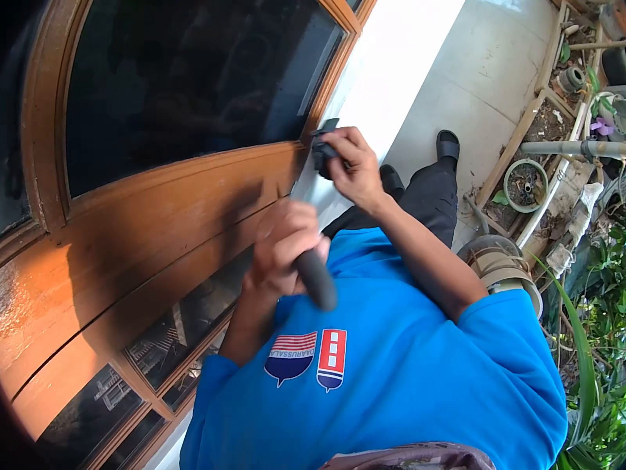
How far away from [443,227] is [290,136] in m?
0.365

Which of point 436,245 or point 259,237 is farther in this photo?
point 436,245

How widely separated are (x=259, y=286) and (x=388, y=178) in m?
0.969

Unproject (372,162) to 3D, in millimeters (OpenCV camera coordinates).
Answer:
(84, -105, 327)

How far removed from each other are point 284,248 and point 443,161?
3.328 feet

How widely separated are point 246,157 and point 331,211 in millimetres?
566

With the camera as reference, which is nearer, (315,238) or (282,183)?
(315,238)

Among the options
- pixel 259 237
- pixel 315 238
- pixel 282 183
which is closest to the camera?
pixel 315 238

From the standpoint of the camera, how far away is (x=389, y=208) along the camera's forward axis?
350 mm

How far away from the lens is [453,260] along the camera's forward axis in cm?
31.7

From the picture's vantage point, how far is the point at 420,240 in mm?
336

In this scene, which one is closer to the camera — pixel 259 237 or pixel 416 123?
pixel 259 237

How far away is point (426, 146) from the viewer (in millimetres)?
963

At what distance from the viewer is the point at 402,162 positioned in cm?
102.6

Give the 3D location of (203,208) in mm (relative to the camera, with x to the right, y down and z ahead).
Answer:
(-121, -28, 243)

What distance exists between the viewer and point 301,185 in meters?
0.476

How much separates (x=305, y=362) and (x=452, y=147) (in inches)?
42.15

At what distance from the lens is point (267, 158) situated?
0.320 meters

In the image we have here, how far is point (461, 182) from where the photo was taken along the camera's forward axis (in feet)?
3.243

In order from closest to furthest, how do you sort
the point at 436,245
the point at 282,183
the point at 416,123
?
the point at 436,245
the point at 282,183
the point at 416,123

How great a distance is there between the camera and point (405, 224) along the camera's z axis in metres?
0.344

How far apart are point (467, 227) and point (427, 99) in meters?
0.689

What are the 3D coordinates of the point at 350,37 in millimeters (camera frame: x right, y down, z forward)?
(53, -321, 290)
